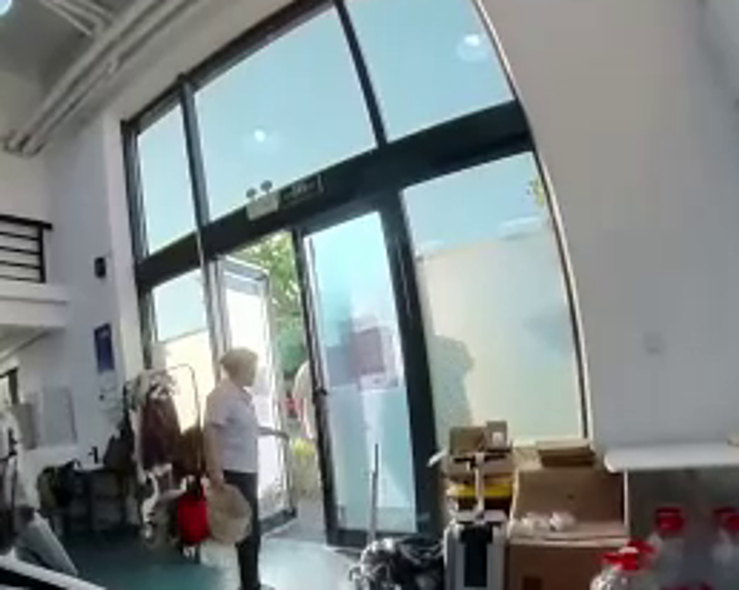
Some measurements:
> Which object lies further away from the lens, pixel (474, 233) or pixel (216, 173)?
pixel (216, 173)
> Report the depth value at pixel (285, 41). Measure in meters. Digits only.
3.63
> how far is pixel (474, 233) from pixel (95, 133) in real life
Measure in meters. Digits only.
3.80
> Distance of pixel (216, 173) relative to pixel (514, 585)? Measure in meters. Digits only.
3.65
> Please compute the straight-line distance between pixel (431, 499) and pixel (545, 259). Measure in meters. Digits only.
1.57
